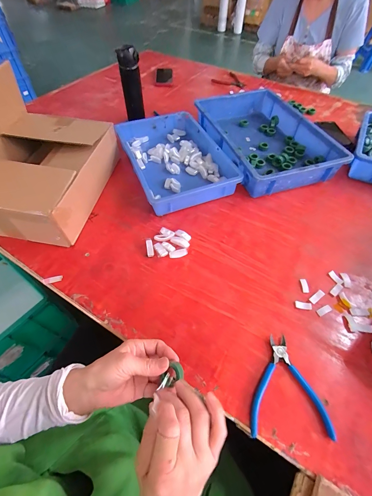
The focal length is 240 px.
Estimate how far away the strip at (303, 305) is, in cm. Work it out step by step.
Edge pixels: (294, 304), (312, 307)
Physical size across the line of sight ~ 3.5 cm
Size in pixels = sqrt((312 - 294)**2 + (307 - 304)**2) = 18 px
Depth = focal length * physical size / size in pixels = 240 * 3.5 / 18 = 46.7 cm
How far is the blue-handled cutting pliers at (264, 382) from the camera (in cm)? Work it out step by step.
Edge pixels: (271, 336), (335, 441)
Physical size across the line of sight ~ 19.7 cm
Size in pixels = sqrt((335 - 271)**2 + (441 - 336)**2) = 123 px
Depth = focal length * physical size / size in pixels = 240 * 19.7 / 123 = 38.4 cm
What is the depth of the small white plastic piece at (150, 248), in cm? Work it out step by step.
Edge pixels: (148, 238), (151, 257)
Physical size across the line of sight ~ 4.1 cm
Size in pixels = sqrt((151 - 148)**2 + (257 - 238)**2) = 19 px
Depth = focal length * physical size / size in pixels = 240 * 4.1 / 19 = 51.8 cm
